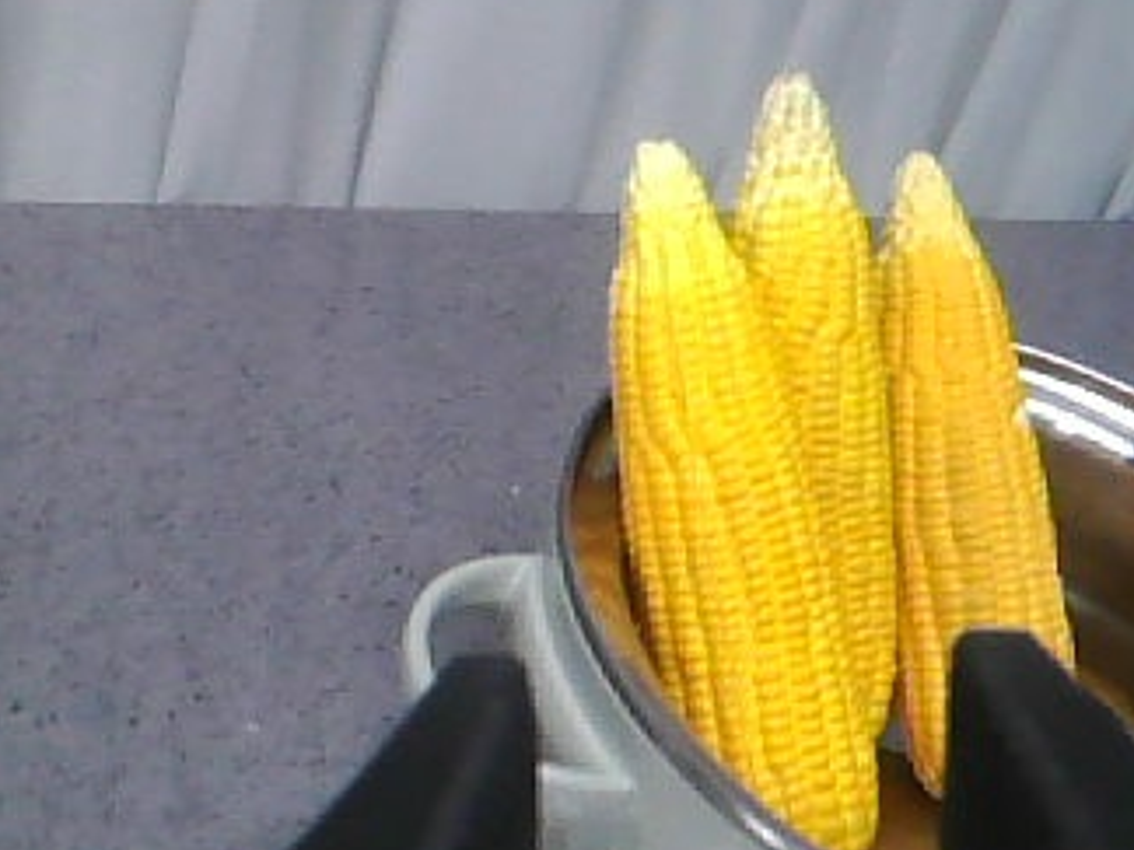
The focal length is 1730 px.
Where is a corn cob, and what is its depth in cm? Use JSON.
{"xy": [971, 505], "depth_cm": 46.6}
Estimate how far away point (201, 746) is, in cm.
49.4
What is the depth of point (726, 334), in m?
0.414
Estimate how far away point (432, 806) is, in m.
0.104
